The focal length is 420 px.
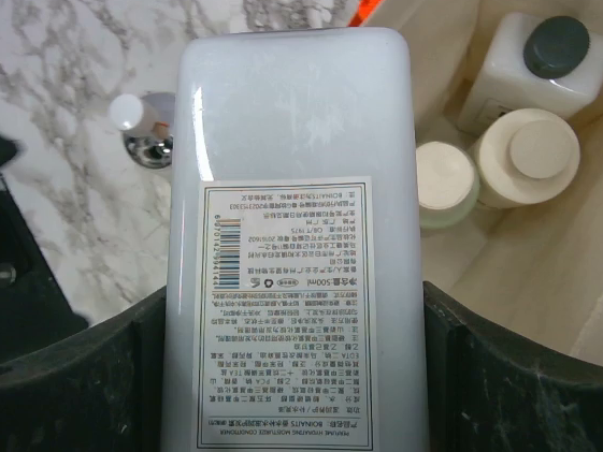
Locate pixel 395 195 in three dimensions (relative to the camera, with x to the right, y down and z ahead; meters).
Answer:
(0.026, -0.008, 0.116)

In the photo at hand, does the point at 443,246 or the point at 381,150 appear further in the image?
the point at 443,246

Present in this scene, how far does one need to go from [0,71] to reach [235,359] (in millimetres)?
651

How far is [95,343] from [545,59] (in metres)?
0.291

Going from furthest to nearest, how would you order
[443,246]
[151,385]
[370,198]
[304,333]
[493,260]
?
[443,246] > [493,260] > [370,198] > [304,333] > [151,385]

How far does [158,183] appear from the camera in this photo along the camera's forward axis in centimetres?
50.2

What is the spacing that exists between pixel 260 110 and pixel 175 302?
6.0cm

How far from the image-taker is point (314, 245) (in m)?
0.115

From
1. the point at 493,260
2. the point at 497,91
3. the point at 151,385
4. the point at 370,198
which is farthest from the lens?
the point at 493,260

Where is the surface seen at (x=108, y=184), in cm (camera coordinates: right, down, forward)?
(-23.2, -5.0, 51.6)

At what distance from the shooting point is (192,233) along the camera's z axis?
0.393 ft

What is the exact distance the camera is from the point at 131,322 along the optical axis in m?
0.100

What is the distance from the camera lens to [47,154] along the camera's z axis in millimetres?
537

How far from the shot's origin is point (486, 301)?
34.7cm

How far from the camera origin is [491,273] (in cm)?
37.2

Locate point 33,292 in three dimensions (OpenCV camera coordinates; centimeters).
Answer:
(-32.7, 8.2, 52.4)

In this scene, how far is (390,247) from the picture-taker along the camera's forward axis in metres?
0.113

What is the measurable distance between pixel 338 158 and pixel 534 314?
0.666ft

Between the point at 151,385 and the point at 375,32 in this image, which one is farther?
the point at 375,32

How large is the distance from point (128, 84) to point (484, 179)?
42.8 centimetres

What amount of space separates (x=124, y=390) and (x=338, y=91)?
0.108m

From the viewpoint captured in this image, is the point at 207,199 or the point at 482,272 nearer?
the point at 207,199

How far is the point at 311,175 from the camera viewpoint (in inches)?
4.70
